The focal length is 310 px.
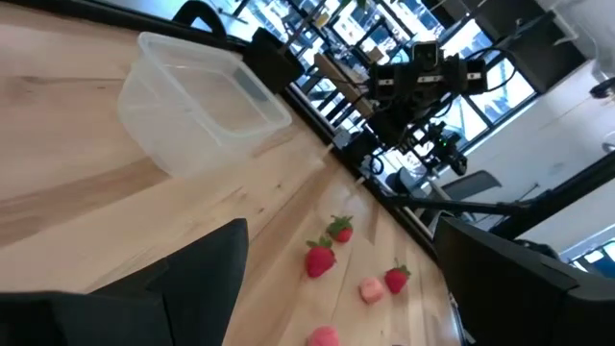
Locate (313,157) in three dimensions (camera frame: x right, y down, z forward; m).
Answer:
(0.006, -0.038, 0.618)

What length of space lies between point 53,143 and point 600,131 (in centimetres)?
546.5

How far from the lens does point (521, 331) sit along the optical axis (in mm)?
67

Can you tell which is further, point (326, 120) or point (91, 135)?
point (326, 120)

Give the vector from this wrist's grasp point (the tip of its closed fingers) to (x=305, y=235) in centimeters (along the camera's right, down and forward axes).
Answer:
(-1.7, 5.9, 29.7)

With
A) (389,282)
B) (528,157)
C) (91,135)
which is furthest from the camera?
(528,157)

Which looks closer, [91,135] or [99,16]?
[91,135]

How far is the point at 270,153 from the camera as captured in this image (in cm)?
49.2

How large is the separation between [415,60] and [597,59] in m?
5.099

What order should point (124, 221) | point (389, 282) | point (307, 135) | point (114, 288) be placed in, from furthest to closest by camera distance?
point (307, 135), point (389, 282), point (124, 221), point (114, 288)

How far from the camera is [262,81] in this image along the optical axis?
1.911 feet

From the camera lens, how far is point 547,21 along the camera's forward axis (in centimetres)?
431.4

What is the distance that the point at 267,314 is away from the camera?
0.275 meters

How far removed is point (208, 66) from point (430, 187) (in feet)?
7.356

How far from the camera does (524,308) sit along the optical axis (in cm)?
6.6

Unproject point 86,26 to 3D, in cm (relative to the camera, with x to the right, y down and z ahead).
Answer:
(-25.6, -17.1, 35.1)

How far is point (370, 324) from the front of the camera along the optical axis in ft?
1.248

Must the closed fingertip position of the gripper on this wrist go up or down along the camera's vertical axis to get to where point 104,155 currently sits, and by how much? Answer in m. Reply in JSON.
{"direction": "up", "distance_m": 0.037}

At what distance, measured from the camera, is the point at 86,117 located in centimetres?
26.8

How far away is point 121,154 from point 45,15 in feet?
0.597

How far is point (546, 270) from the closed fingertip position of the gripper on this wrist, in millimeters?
60

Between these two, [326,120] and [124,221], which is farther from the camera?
[326,120]

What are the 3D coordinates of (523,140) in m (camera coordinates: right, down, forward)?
(2.960, -0.492, 4.290)

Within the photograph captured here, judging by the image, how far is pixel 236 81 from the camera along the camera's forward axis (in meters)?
0.400

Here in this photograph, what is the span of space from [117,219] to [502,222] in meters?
0.764

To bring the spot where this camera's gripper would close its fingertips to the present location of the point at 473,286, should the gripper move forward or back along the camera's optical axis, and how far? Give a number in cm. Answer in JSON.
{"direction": "back", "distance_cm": 2.6}

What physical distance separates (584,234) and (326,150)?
4.554 meters
